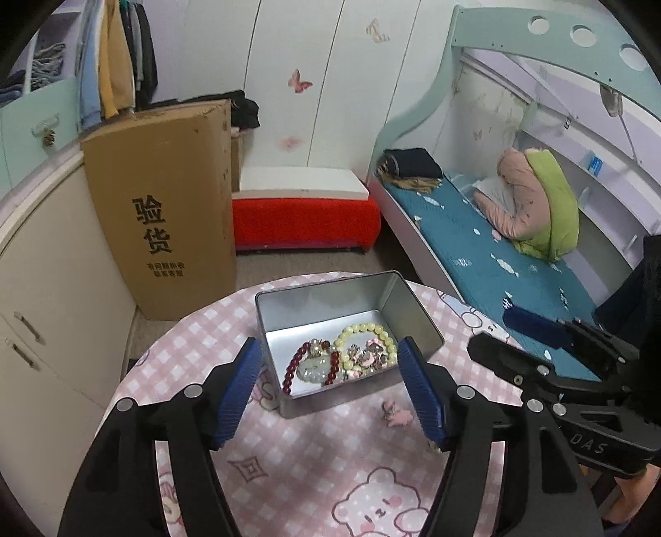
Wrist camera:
Q: Is the point at (135, 359) further back in the scene than the small pink charm at (397, 417)?
A: yes
Q: What is the distance between the camera and the teal sheet at (487, 263)? Use cm. Round it. Spell it out.
A: ninety-six centimetres
Q: how far between the tall cardboard box at (165, 198) and the small pink charm at (397, 417)
Use cm. Round it. Spell it out.
A: seventy-seven centimetres
Q: What is the distance between the camera and the tall cardboard box at (165, 198)? Use cm. Round it. Spell it out.
A: sixty-one centimetres
Q: Figure out whether the point at (156, 310) or the point at (376, 310) is nearer the camera.
A: the point at (376, 310)
Q: Out of the point at (415, 481) and the point at (336, 274), which is closer in?
A: the point at (415, 481)
Q: Please report the distance between the lens and the point at (252, 377). Use cm. Round it. Spell it out.
A: ten centimetres
